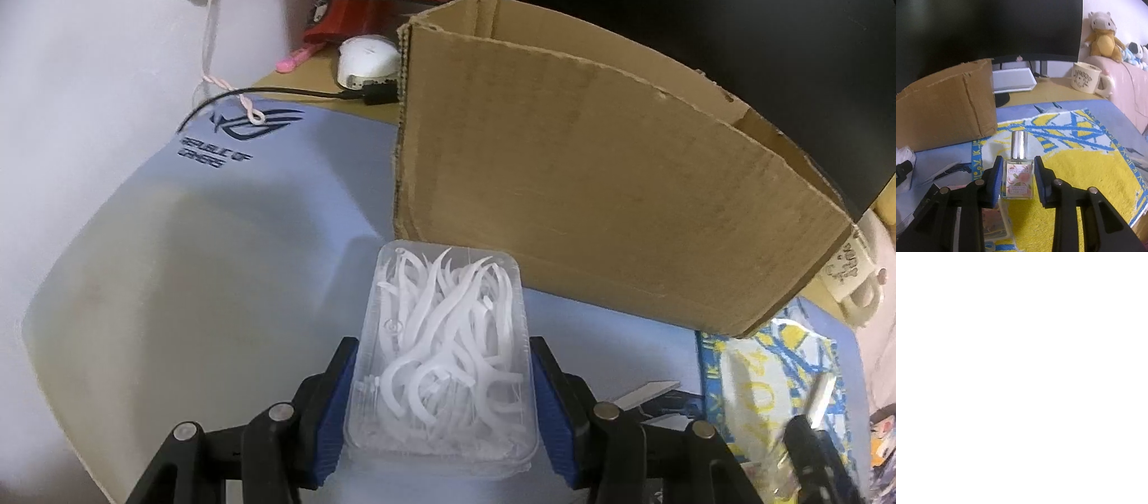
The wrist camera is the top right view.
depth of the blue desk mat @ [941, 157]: 16 cm
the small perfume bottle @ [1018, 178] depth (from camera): 11 cm
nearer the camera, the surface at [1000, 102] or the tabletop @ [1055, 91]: the surface at [1000, 102]
